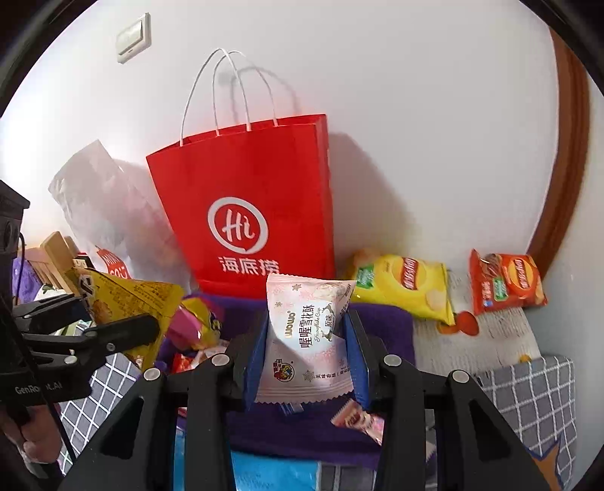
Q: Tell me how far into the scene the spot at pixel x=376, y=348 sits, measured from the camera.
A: around 8.8 centimetres
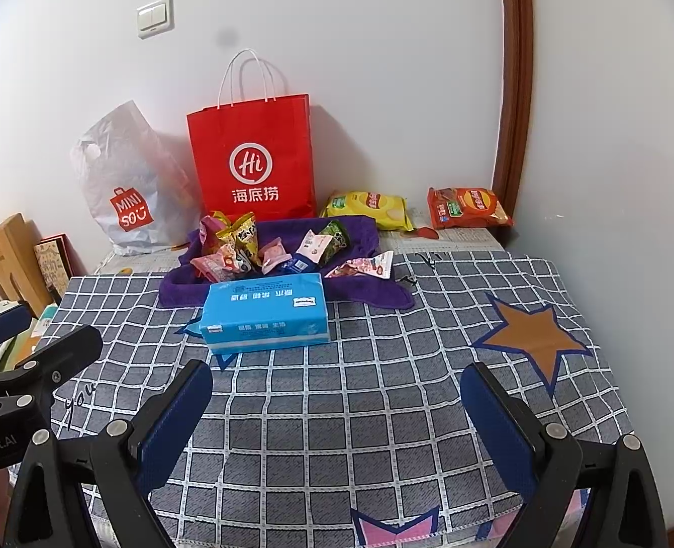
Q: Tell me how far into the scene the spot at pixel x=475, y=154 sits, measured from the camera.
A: around 66.9 centimetres
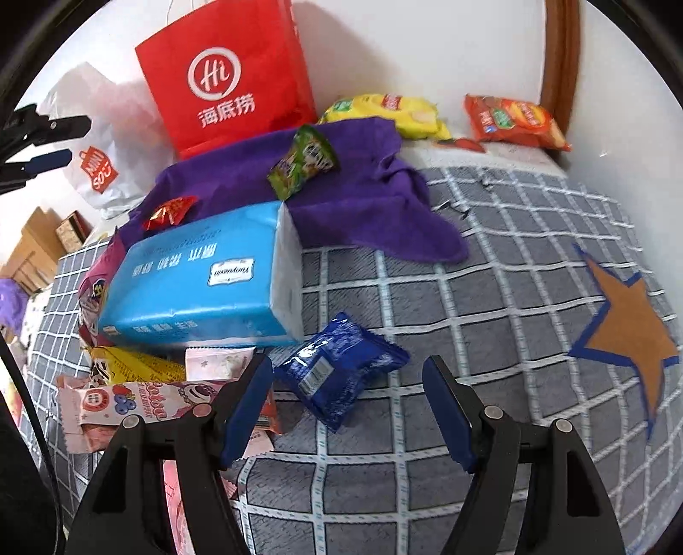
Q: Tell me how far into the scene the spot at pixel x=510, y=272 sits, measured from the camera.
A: around 17.3 centimetres
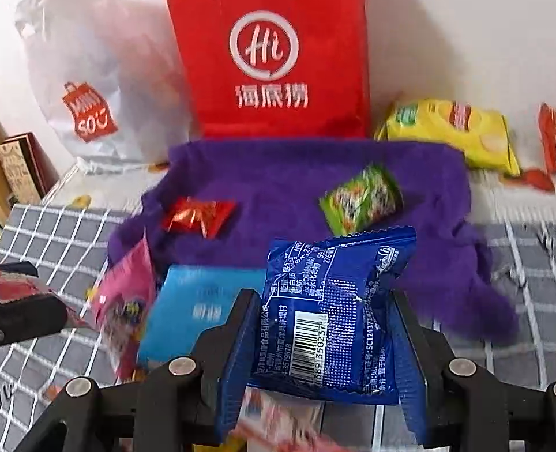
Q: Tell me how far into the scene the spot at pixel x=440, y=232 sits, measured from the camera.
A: around 30.7 centimetres
